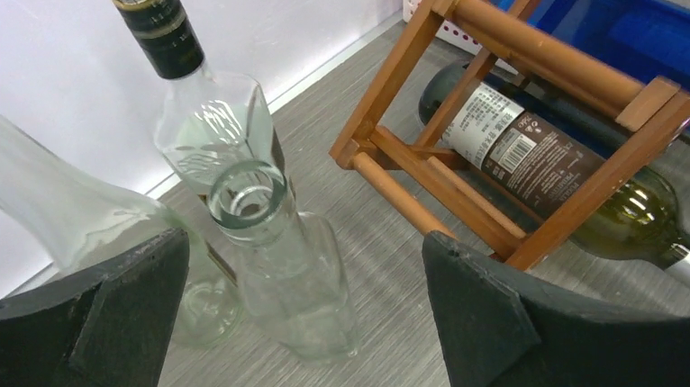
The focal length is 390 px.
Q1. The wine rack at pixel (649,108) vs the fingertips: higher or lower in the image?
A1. Higher.

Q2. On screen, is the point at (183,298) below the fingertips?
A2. Yes.

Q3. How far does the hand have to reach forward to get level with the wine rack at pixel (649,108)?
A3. 0.040m.

